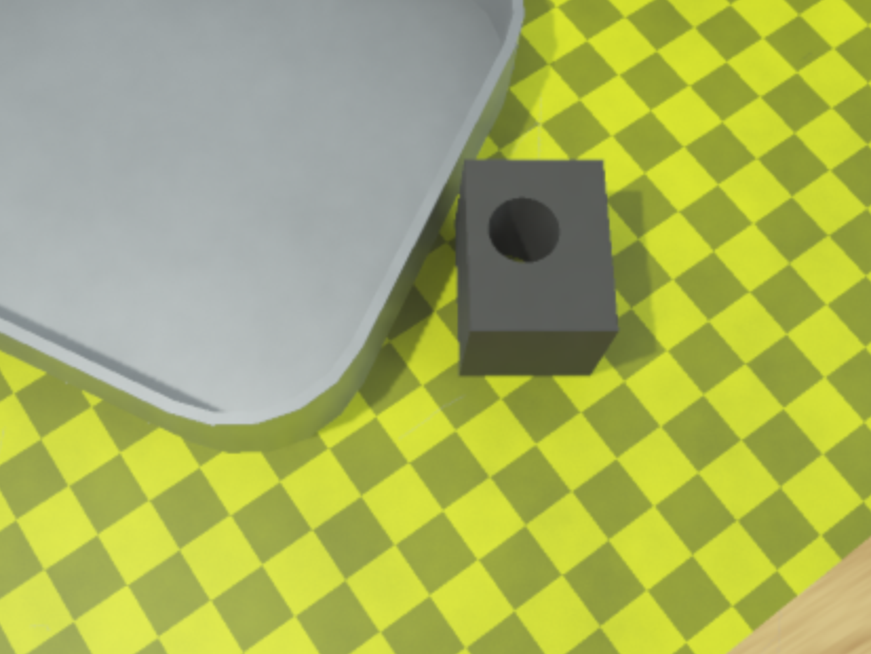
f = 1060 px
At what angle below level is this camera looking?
70°.
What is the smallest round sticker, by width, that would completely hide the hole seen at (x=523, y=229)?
2.9 centimeters.
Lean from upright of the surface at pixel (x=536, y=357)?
0°.
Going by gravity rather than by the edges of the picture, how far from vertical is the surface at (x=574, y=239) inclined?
90°.
